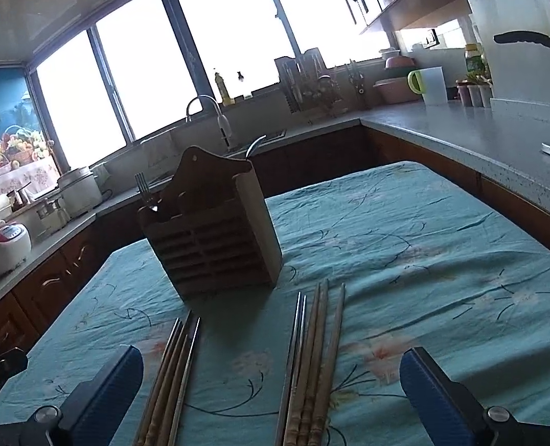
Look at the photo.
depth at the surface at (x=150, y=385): 10.5 inches
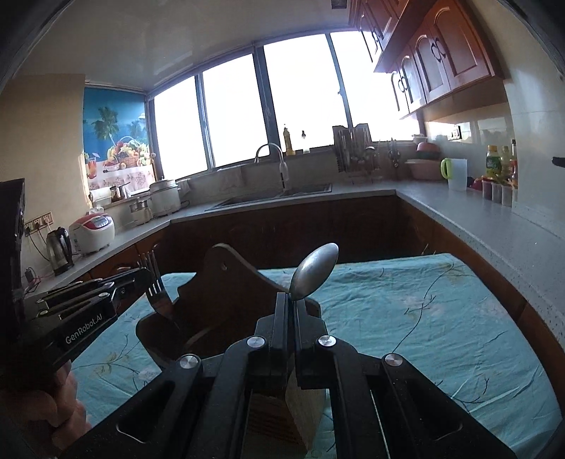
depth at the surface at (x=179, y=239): 54.4 inches
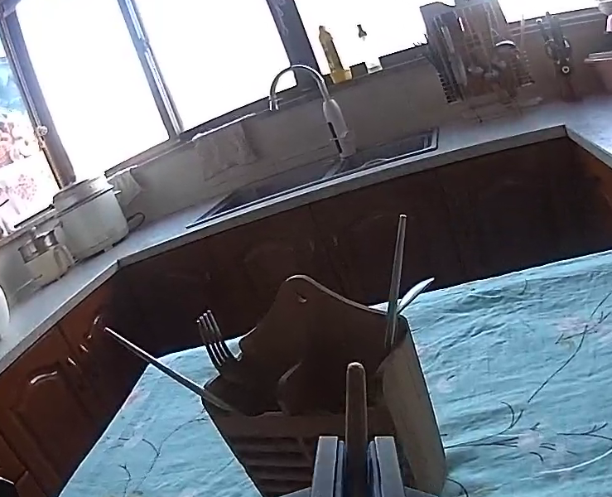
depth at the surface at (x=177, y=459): 20.7 inches
